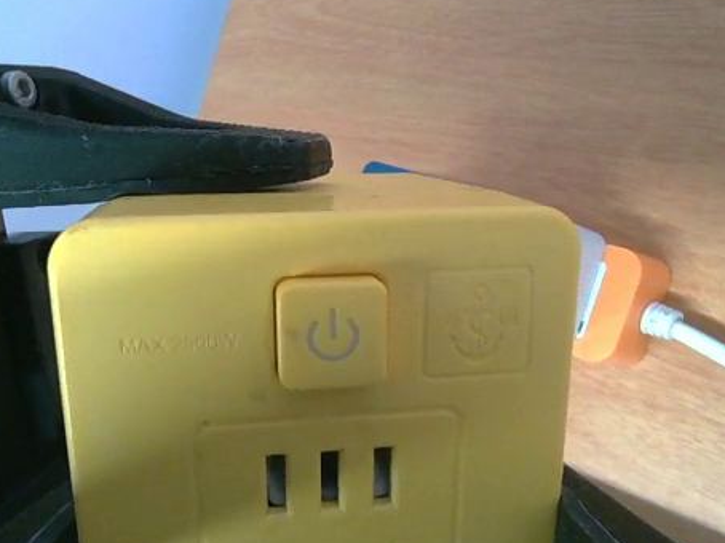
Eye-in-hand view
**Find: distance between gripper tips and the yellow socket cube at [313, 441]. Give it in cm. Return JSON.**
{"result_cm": 2.8}

